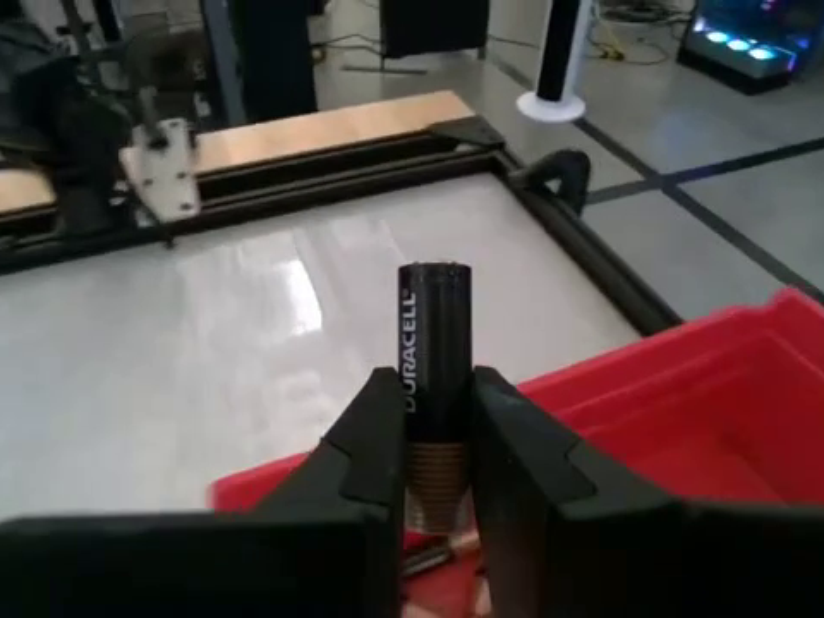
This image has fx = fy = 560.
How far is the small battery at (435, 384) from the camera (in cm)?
9.5
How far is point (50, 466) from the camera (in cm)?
33.0
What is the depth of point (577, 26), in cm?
206.7
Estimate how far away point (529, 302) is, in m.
0.415
